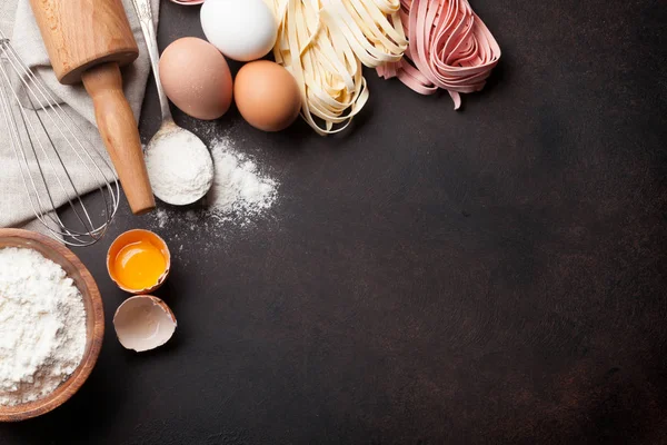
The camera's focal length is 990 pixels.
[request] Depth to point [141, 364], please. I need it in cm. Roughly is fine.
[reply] approx. 69 cm
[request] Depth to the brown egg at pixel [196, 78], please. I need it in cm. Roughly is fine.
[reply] approx. 65 cm
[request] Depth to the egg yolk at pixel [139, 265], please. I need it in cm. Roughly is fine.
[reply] approx. 68 cm
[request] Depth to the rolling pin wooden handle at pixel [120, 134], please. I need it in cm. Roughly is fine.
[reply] approx. 65 cm
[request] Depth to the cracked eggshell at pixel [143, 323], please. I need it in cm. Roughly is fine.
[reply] approx. 68 cm
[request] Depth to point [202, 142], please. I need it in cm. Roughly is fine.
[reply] approx. 69 cm
